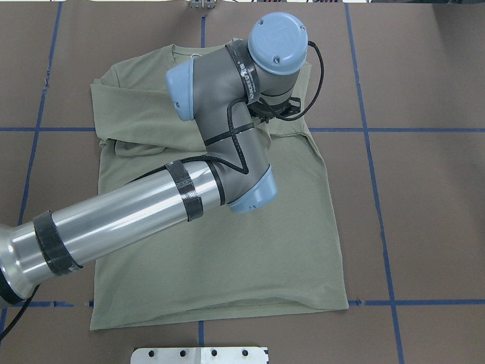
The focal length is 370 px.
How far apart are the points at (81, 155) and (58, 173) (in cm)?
6.7
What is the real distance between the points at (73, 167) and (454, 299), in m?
0.875
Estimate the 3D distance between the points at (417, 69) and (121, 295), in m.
0.925
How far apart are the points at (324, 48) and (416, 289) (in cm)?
63.0
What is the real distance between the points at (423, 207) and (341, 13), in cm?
57.3
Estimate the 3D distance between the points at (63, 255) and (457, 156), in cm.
90.2
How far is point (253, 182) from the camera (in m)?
0.490
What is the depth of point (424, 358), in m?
0.729
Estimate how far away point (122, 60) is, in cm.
95.8
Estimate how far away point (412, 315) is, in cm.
75.8
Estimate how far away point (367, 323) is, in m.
0.748
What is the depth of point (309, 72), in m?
0.955
